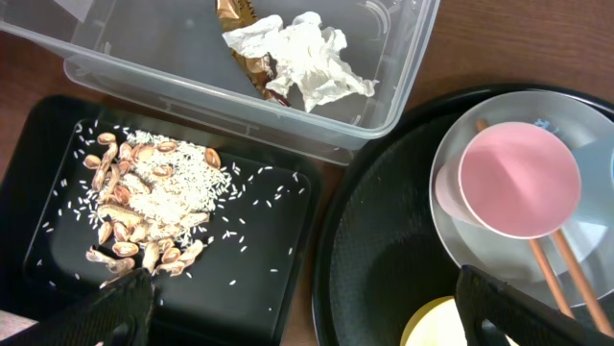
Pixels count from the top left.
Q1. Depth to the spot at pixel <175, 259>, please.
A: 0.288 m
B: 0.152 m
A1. A

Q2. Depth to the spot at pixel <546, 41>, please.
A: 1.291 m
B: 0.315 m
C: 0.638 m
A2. B

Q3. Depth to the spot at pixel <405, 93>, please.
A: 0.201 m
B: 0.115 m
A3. A

